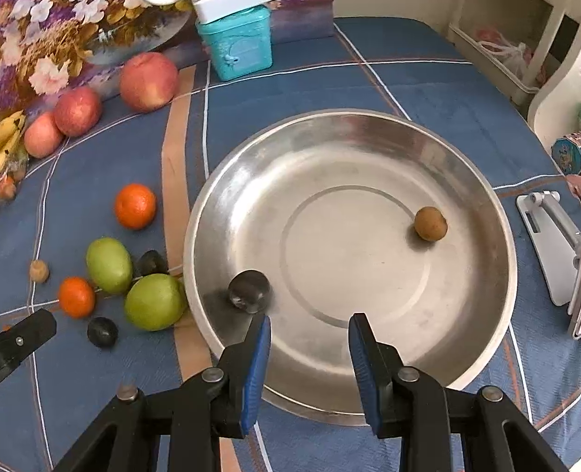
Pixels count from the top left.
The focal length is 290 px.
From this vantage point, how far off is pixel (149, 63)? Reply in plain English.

Pixel (149, 63) lies at roughly 26.2 centimetres from the camera.

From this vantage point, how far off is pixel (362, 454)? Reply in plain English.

Pixel (362, 454) lies at roughly 14.4 centimetres from the camera.

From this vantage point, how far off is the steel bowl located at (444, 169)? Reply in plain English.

The steel bowl located at (444, 169) lies at roughly 21.0 centimetres from the camera.

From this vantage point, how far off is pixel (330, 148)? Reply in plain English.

Pixel (330, 148) lies at roughly 24.0 centimetres from the camera.

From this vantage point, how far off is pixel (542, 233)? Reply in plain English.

Pixel (542, 233) lies at roughly 19.2 centimetres from the camera.

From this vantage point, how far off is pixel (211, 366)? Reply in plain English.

Pixel (211, 366) lies at roughly 18.1 centimetres from the camera.

